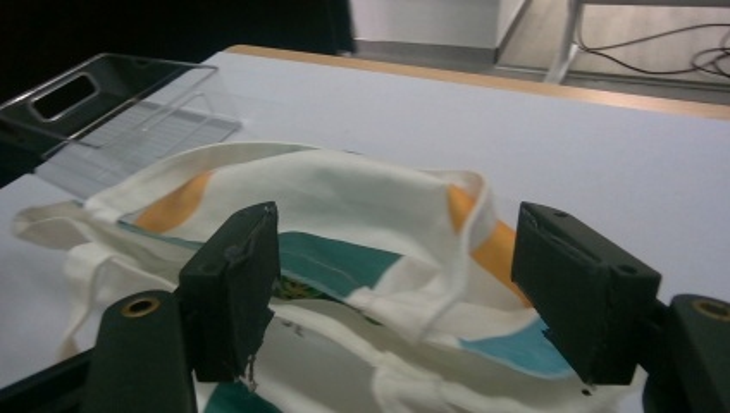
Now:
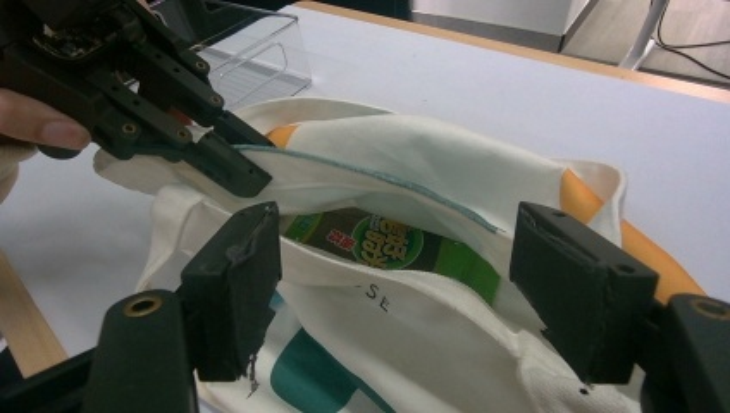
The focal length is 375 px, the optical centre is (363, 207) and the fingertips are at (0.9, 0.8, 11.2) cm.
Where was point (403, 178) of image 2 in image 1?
[314, 209]
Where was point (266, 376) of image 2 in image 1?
[200, 409]
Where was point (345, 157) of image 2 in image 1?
[259, 196]
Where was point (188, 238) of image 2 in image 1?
[100, 295]
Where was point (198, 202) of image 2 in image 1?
[106, 260]
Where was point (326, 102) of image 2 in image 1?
[239, 146]
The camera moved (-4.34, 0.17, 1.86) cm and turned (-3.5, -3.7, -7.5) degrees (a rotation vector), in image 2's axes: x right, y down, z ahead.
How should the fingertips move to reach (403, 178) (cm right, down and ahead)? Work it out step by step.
Match in image 1: (314, 209)
Lens distortion: small
Corrected for the turn = (314, 209) rotated by (3.5, 3.7, 7.5) degrees = (340, 181)
Parallax in x = 340 - 403 = -63 px
Pixels from centre = 340 - 363 = -23 px
Depth = (focal length * move right - pixels from centre * move ahead) / parallax = (375 * (-4.34) - (-23) * 1.86) / (-63) = (-1627.5 - (-42.78)) / (-63) = -1584.72 / (-63) = 25.2 cm
Right of the camera = (x - centre x) * depth / focal length = (403 - 363) * 25.2 / 375 = 2.7 cm
Down from the camera = (y - centre y) * depth / focal length = (178 - 207) * 25.2 / 375 = -1.9 cm
Offset = (right, down, depth) - fingertips = (2.7, -1.9, 25.2) - (0.9, 0.8, 11.2) = (1.8, -2.7, 14.0) cm
Between the fingers? no
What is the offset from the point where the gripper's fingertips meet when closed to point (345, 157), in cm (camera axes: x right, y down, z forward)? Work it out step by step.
Match in image 1: (259, 196)
Lens distortion: small
Corrected for the turn = (259, 196) rotated by (3.5, 3.7, 7.5) degrees = (288, 162)
Parallax in x = 288 - 345 = -57 px
Pixels from centre = 288 - 363 = -75 px
Depth = (focal length * move right - pixels from centre * move ahead) / parallax = (375 * (-4.34) - (-75) * 1.86) / (-57) = (-1627.5 - (-139.5)) / (-57) = -1488 / (-57) = 26.1 cm
Right of the camera = (x - centre x) * depth / focal length = (345 - 363) * 26.1 / 375 = -1.3 cm
Down from the camera = (y - centre y) * depth / focal length = (157 - 207) * 26.1 / 375 = -3.5 cm
Offset = (right, down, depth) - fingertips = (-1.3, -3.5, 26.1) - (0.9, 0.8, 11.2) = (-2.2, -4.3, 14.9) cm
Between the fingers? no
